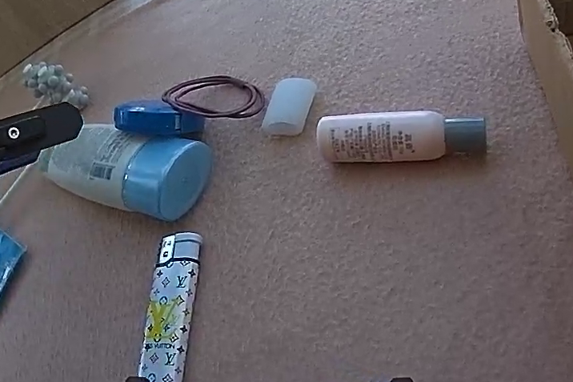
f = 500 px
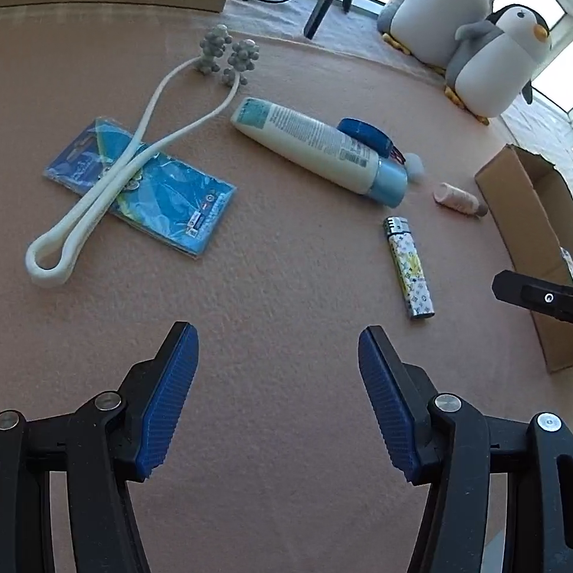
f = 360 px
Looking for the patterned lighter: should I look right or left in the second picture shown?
right
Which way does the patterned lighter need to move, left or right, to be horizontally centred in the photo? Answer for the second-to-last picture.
right
